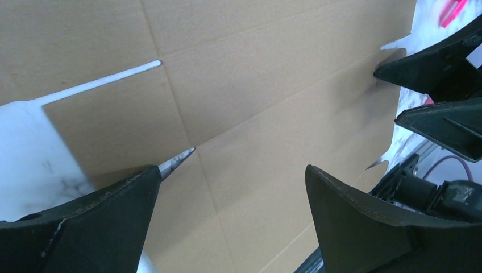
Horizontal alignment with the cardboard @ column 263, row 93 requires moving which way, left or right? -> right
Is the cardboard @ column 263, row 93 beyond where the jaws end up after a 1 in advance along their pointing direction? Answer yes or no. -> Yes.
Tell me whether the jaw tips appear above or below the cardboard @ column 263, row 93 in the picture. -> Below.
